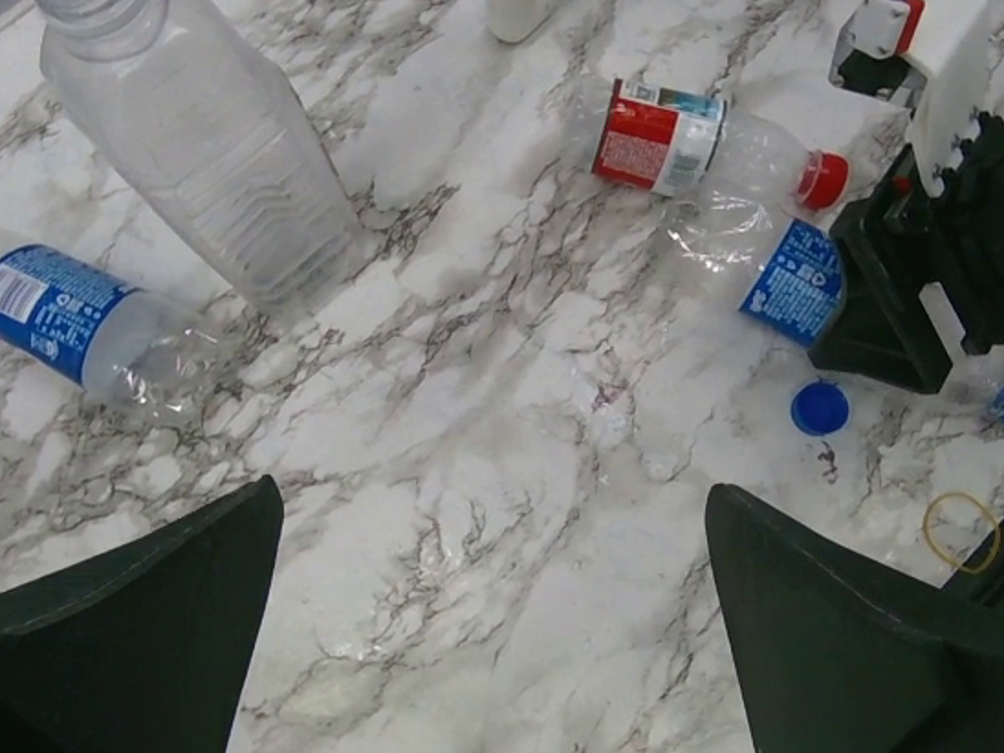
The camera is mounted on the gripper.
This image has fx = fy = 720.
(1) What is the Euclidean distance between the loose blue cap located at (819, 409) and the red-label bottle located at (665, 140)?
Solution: 17.9 cm
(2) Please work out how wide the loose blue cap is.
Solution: 3.2 cm
